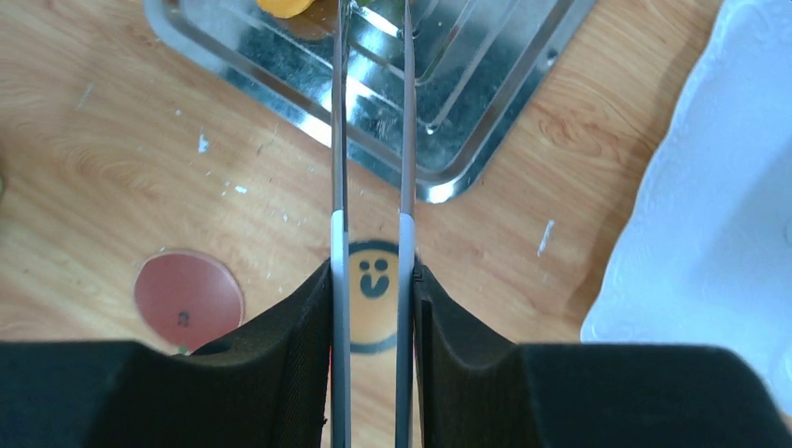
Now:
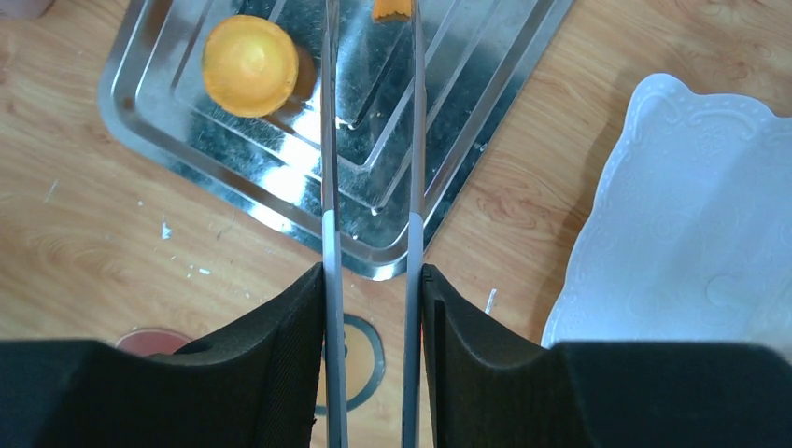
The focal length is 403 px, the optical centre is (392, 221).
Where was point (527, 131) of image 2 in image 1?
[598, 48]
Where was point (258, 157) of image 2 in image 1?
[307, 66]
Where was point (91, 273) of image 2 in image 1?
[120, 186]
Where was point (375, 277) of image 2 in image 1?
[429, 199]
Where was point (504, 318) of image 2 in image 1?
[561, 254]
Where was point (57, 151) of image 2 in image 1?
[94, 53]
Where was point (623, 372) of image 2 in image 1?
on the gripper
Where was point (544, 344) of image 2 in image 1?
[607, 278]
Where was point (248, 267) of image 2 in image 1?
[288, 186]
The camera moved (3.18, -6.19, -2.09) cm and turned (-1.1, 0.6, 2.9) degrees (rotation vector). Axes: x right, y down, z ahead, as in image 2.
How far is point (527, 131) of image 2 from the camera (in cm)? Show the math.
Same point in image 1: (598, 48)
Lens distortion: small
Corrected for the turn = (598, 48) rotated by (1.1, -0.6, -2.9) degrees = (585, 30)
Disparity in y = 30 - 131 = -101 px
Pixels from centre = 30 - 221 = -191 px
Depth = (focal length * move down - pixels from centre * move ahead) / disparity = (403 * (-6.19) - (-191) * (-2.09)) / (-101) = (-2494.57 - 399.19) / (-101) = -2893.76 / (-101) = 28.7 cm
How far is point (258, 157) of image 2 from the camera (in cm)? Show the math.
Same point in image 1: (307, 66)
Lens distortion: small
Corrected for the turn = (307, 66) rotated by (1.1, -0.6, -2.9) degrees = (294, 61)
Disparity in y = 61 - 157 = -96 px
Pixels from centre = 61 - 221 = -160 px
Depth = (focal length * move down - pixels from centre * move ahead) / disparity = (403 * (-6.19) - (-160) * (-2.09)) / (-96) = (-2494.57 - 334.4) / (-96) = -2828.97 / (-96) = 29.5 cm
